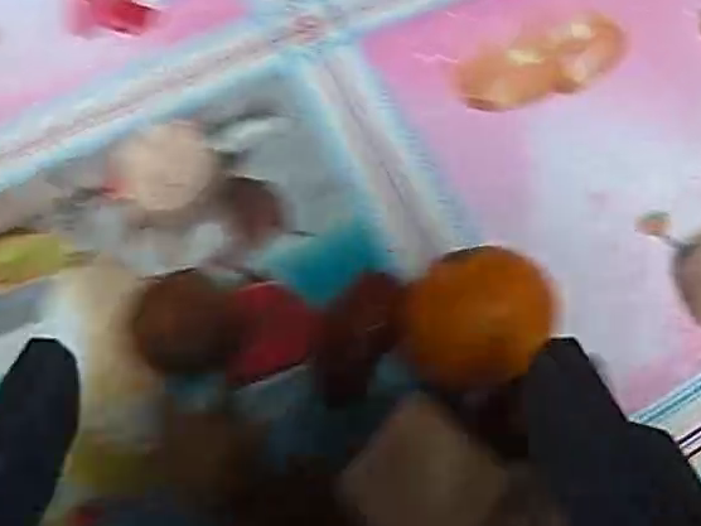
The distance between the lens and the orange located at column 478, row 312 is 14.1 cm.
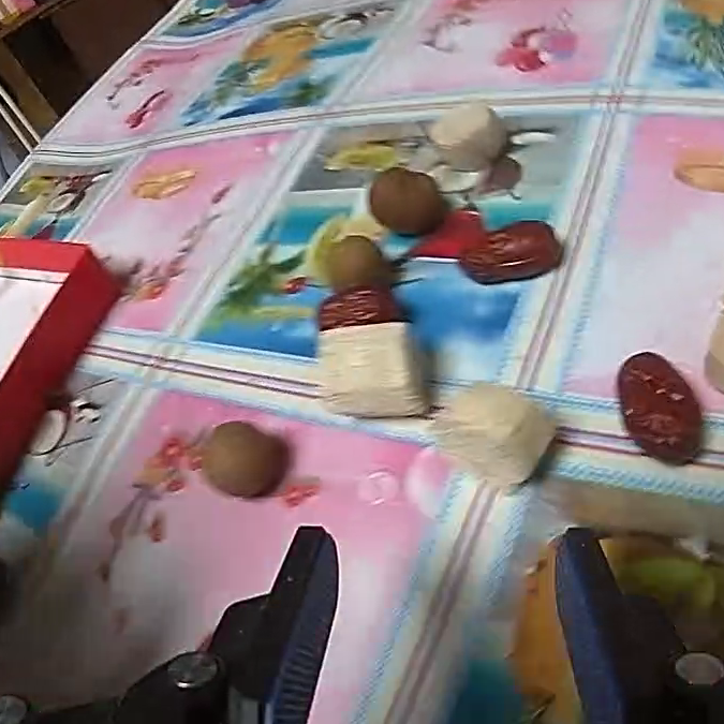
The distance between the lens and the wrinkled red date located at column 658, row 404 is 14.7 cm.
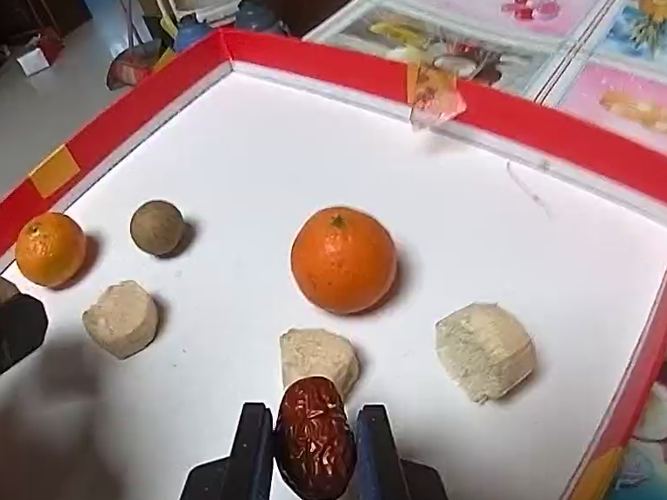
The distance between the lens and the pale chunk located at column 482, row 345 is 13.4 cm.
